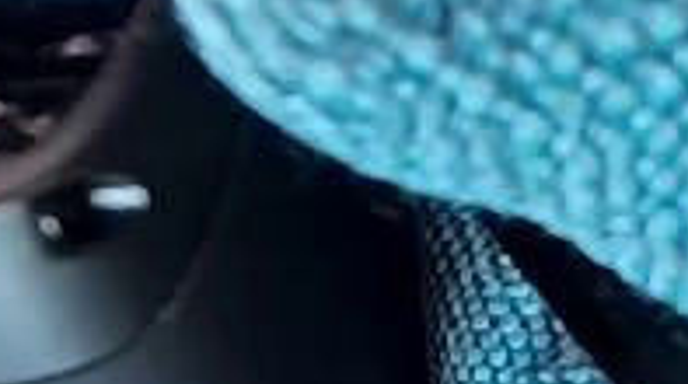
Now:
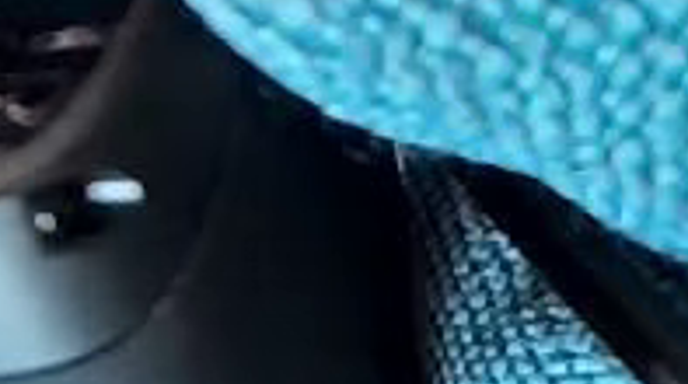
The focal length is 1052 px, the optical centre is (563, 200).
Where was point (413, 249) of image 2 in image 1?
moved
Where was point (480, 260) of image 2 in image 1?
moved
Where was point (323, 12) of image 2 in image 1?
moved
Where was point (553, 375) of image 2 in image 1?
moved
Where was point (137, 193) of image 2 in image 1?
moved
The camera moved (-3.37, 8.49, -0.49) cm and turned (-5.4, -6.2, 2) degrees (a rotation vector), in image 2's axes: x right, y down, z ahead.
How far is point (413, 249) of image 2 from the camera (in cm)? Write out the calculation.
In image 1: it moved, so can't triangulate
Depth ≈ 6.8 cm
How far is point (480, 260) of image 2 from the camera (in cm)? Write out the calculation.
In image 1: it moved, so can't triangulate
Depth ≈ 6.6 cm
